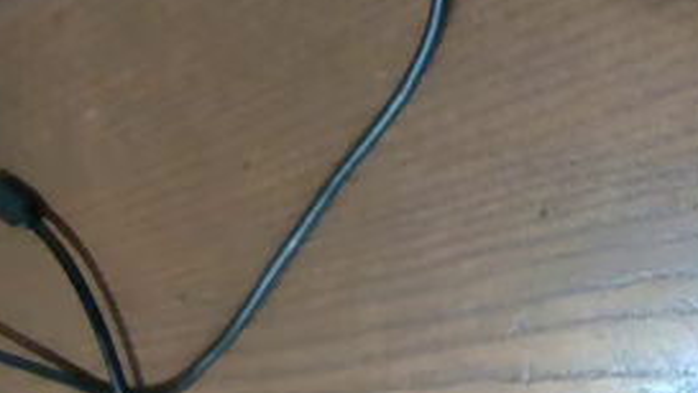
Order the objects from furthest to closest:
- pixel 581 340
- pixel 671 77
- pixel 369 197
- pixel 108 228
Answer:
1. pixel 108 228
2. pixel 369 197
3. pixel 581 340
4. pixel 671 77

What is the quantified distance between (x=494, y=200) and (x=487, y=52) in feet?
0.133

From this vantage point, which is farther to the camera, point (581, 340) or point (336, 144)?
point (336, 144)

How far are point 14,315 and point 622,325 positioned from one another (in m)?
0.240

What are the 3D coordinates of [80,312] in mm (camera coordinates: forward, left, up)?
(324, 96, -43)

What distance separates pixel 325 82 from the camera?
25.2cm

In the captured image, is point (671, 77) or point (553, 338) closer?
point (671, 77)

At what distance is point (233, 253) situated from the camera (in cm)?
28.0

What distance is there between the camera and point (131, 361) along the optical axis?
12.28 inches

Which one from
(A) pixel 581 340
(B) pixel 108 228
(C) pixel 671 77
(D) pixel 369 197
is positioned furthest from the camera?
(B) pixel 108 228

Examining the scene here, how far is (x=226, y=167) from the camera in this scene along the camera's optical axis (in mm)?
277

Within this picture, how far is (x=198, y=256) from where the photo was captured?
289 mm

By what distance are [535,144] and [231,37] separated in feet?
0.349

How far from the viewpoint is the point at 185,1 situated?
0.278m

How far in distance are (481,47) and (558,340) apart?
0.083 meters

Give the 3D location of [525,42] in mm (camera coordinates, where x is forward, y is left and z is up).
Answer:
(216, -47, 41)

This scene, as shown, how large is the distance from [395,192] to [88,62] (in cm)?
12.8

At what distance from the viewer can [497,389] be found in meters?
0.234

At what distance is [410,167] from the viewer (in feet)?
0.788

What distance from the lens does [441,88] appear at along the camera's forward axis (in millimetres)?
232

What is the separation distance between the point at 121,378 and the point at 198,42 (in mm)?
125

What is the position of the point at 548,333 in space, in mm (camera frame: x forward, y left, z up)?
(223, -55, -38)
